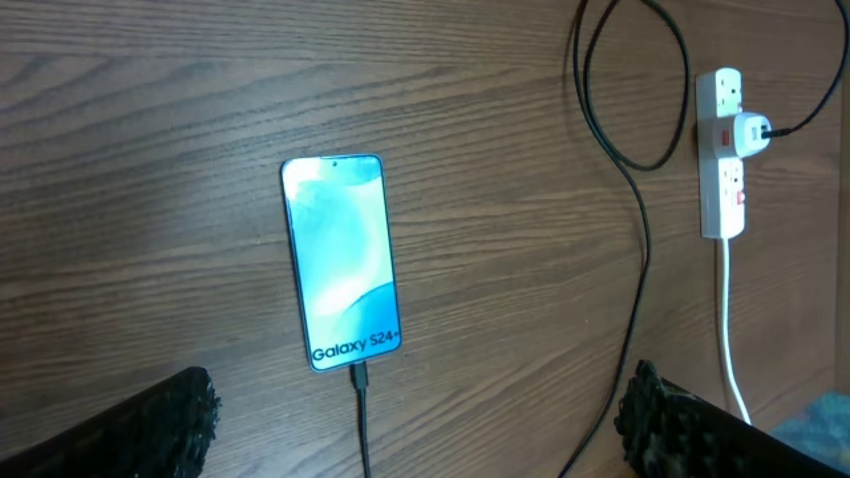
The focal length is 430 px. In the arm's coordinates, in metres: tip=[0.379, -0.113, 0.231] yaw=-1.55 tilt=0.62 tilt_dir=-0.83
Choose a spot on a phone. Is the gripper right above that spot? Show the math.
Phone: at (335, 198)
Where the gripper would land: (263, 268)
Offset right in the image ~ 0.049 m
Offset up in the image ~ 0.051 m
Image right, in the arm's axes = (cos(yaw), sin(yaw)) = (cos(-1.55), sin(-1.55)) = (0.021, -1.000)
Image up, in the arm's axes = (-sin(yaw), cos(yaw)) = (1.000, 0.021)
Move = offset right * image right + offset up * image up = 0.049 * (0.021, -1.000) + 0.051 * (1.000, 0.021) = (0.052, -0.048) m
Target = tip + move = (0.379, -0.113) + (0.052, -0.048) = (0.431, -0.161) m
Distance to move = sqrt(0.052**2 + (-0.048)**2) = 0.071 m
Lined up (within 0.02 m)? 0.071 >= 0.02, so no
